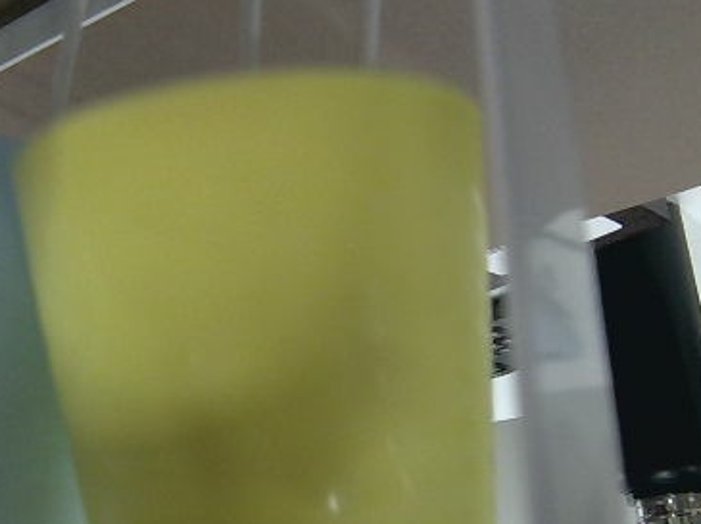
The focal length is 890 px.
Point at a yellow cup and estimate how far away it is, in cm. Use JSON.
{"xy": [256, 246], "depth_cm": 10.4}
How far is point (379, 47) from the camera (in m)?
0.256
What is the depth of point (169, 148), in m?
0.107
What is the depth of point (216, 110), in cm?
10.5
